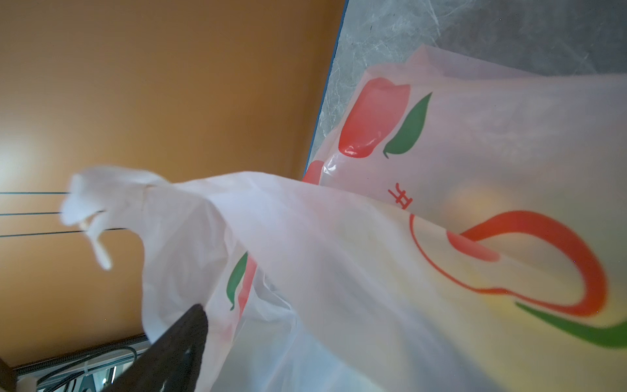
For pixel (368, 42) versus pixel (453, 19), closer to the camera is pixel (453, 19).
Pixel (69, 329) appears at a camera distance of 18 in.
The distance between the camera and pixel (88, 376) comes out to 19 in.
